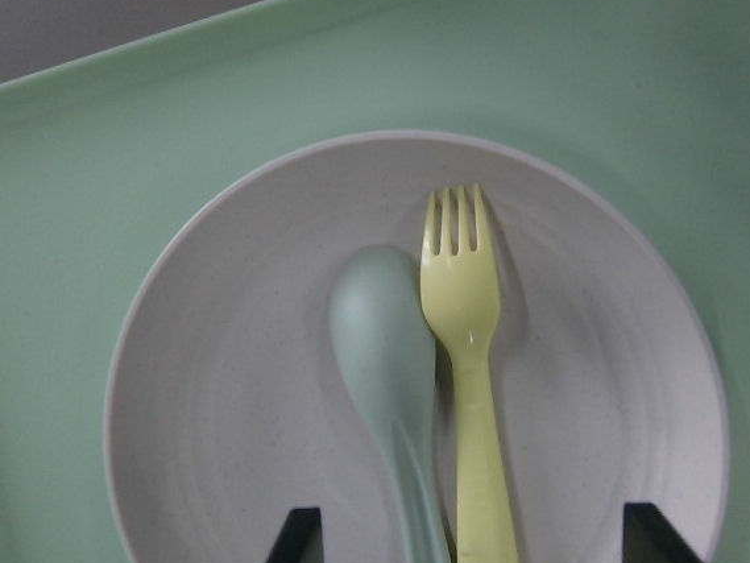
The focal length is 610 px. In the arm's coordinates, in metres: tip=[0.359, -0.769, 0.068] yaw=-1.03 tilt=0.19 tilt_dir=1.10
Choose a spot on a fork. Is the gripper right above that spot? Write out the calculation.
Fork: at (458, 280)
Where the gripper would land: (475, 487)
Error right in the image ≈ -0.004 m
Error up in the image ≈ 0.069 m
Image right, in the arm's axes = (cos(yaw), sin(yaw)) = (cos(-1.03), sin(-1.03)) = (0.515, -0.857)
Image up, in the arm's axes = (-sin(yaw), cos(yaw)) = (0.857, 0.515)
Move = error right × image right + error up × image up = -0.004 × (0.515, -0.857) + 0.069 × (0.857, 0.515) = (0.057, 0.039) m
Goal = tip + move = (0.359, -0.769) + (0.057, 0.039) = (0.416, -0.730) m
Distance to move = √(0.057² + 0.039²) = 0.069 m
Lined up (within 0.02 m)? 0.069 ≥ 0.02, so no
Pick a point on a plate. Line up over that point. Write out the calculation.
Plate: at (235, 429)
Where the gripper would land: (475, 487)
Error right in the image ≈ -0.085 m
Error up in the image ≈ 0.020 m
Image right, in the arm's axes = (cos(yaw), sin(yaw)) = (cos(-1.03), sin(-1.03)) = (0.515, -0.857)
Image up, in the arm's axes = (-sin(yaw), cos(yaw)) = (0.857, 0.515)
Move = error right × image right + error up × image up = -0.085 × (0.515, -0.857) + 0.020 × (0.857, 0.515) = (-0.027, 0.083) m
Goal = tip + move = (0.359, -0.769) + (-0.027, 0.083) = (0.332, -0.686) m
Distance to move = √((-0.027)² + 0.083²) = 0.087 m
Lined up before moving (within 0.02 m)? 0.087 ≥ 0.02, so no
